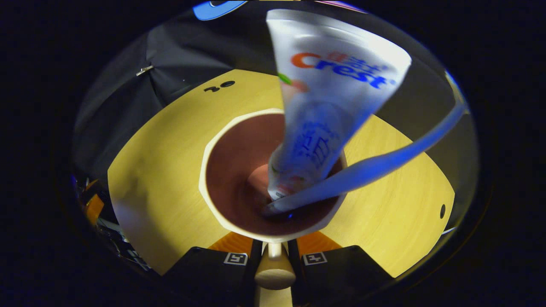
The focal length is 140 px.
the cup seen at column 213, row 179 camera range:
0.074 meters
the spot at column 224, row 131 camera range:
0.080 meters
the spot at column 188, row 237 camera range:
0.155 meters
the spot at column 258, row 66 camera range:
0.396 meters
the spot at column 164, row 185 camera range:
0.207 meters
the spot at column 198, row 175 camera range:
0.219 meters
